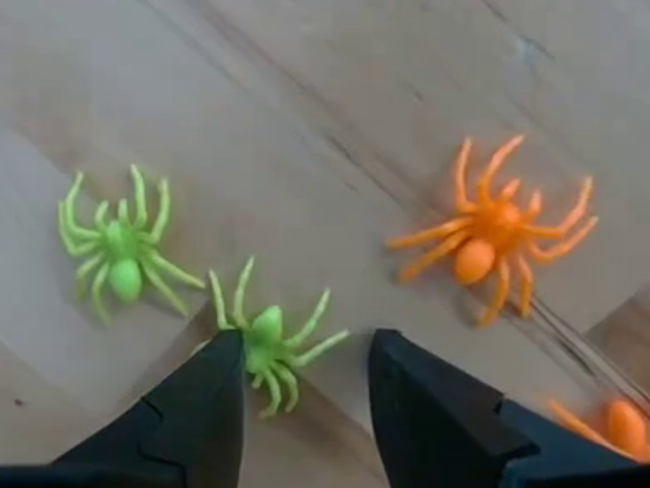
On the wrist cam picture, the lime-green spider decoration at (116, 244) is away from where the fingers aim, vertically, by 2.3 cm up.
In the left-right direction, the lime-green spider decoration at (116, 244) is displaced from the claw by 3.7 cm to the left.
